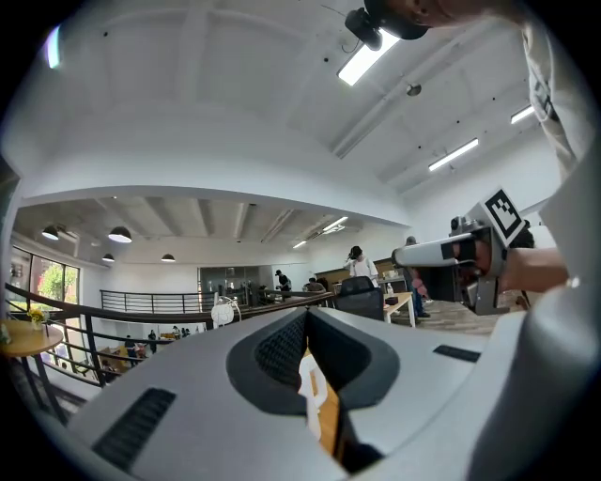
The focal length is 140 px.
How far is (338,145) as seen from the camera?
2430mm

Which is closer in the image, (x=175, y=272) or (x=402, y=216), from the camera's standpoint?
(x=402, y=216)

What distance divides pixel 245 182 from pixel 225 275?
5847 mm

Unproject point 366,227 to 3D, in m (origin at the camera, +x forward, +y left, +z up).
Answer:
(5.208, -2.491, 0.468)

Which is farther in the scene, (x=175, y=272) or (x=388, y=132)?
(x=175, y=272)

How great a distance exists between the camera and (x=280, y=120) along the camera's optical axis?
2007mm

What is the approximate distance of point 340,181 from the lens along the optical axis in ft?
7.856

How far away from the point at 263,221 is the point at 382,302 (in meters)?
5.000

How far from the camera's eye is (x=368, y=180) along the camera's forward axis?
2.995 meters

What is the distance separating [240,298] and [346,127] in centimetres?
728.8

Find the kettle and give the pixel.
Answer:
(312, 380)

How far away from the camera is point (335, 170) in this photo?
2.438m

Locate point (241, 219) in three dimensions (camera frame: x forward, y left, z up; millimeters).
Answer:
(4830, 2167, 736)

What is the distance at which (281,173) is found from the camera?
1.784m

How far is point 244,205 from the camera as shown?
159.39 inches

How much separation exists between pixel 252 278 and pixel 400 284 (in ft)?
20.333

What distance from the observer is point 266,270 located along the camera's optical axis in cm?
686.3
